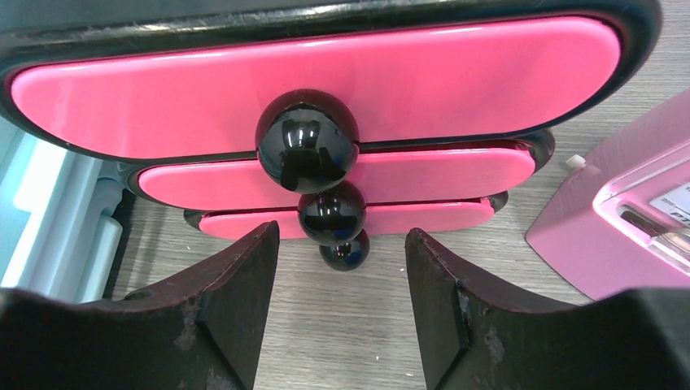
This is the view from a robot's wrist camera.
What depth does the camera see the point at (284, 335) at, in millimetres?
Roughly 228 millimetres.
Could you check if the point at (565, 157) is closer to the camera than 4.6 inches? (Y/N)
N
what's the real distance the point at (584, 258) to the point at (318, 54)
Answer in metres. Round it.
Just about 0.20 metres.
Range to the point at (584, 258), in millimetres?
Estimated at 201 millimetres.
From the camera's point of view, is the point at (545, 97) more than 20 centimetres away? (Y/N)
N
